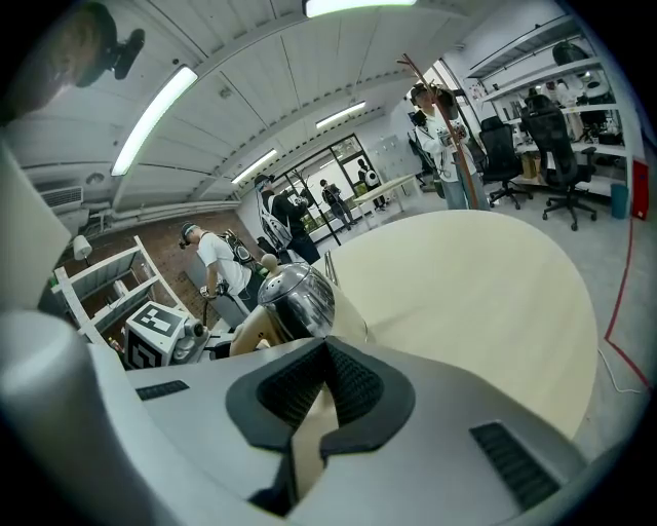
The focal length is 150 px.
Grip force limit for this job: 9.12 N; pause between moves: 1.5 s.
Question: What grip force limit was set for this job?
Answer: The grip force limit was set to 9.12 N.

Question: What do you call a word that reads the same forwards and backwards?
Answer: It is called a palindrome.

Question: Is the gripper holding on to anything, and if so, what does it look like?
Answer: I can't tell for sure, but no object is plainly held between the dark jaws at the front.

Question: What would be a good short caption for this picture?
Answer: Fisheye view of a busy workshop

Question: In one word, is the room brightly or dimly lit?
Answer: Brightly

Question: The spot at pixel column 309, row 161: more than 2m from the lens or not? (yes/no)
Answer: yes

